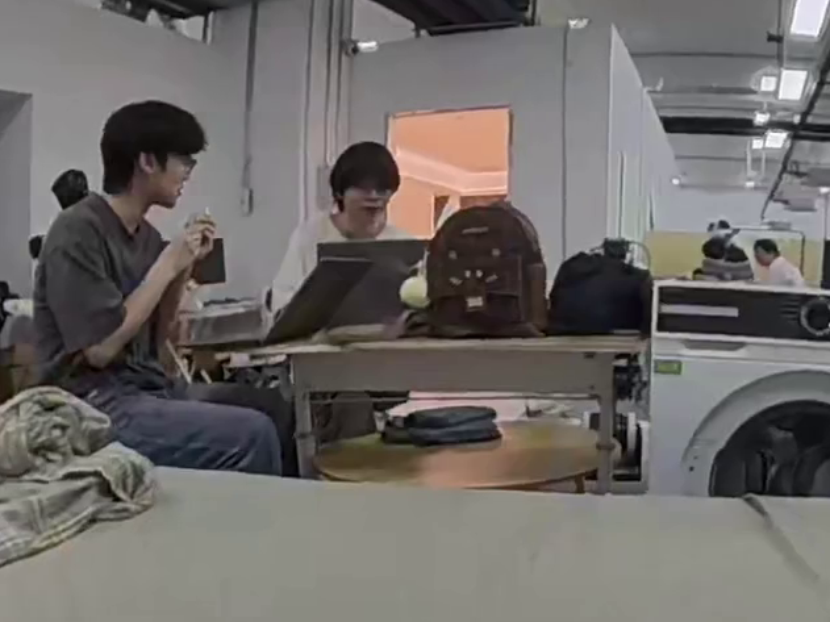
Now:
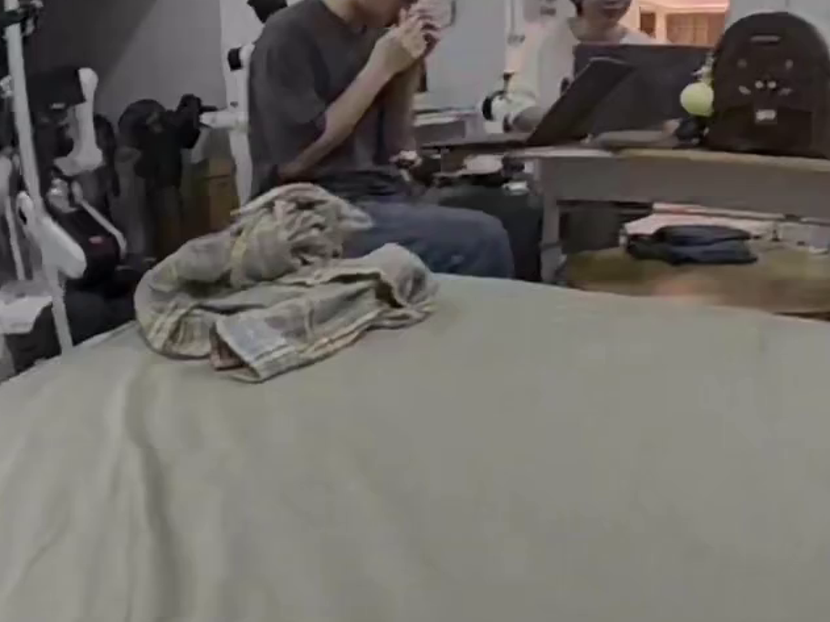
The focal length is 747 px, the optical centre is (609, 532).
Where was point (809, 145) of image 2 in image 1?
[517, 326]
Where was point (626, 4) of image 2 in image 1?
[386, 200]
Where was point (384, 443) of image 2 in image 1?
[73, 621]
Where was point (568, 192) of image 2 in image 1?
[317, 385]
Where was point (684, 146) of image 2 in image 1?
[406, 336]
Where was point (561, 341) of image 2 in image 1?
[251, 527]
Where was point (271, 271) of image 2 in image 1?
[15, 469]
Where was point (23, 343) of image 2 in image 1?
out of view
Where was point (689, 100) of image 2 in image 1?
[408, 293]
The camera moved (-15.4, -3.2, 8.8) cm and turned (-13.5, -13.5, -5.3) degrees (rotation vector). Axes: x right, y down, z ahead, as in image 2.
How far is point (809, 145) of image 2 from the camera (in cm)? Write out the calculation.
Match in image 1: (517, 326)
Lens distortion: too large to triangulate
Depth by eye ≈ 115.5 cm
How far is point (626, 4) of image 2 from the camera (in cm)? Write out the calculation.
Match in image 1: (386, 200)
Lens distortion: too large to triangulate
Depth by eye ≈ 170.9 cm
